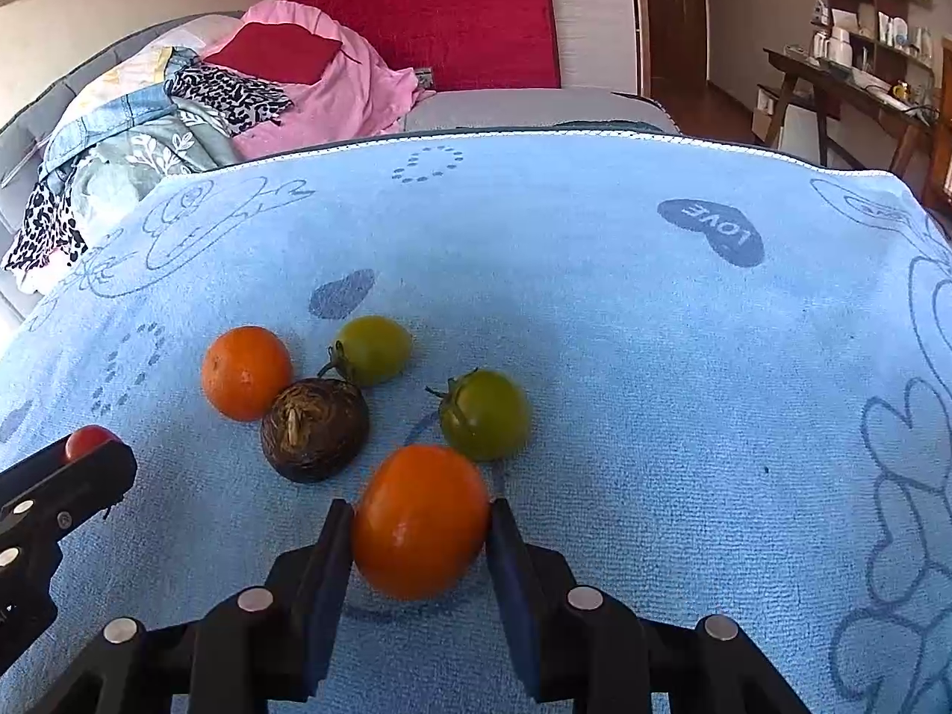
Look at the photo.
- To tow the orange @ (419,530) over to the red tomato @ (91,436), which way should the robot drag it, right or left?
- Left
- Going left to right through the image, is the red tomato @ (91,436) the first of the orange @ (419,530) and the red tomato @ (91,436) you would count?
- Yes
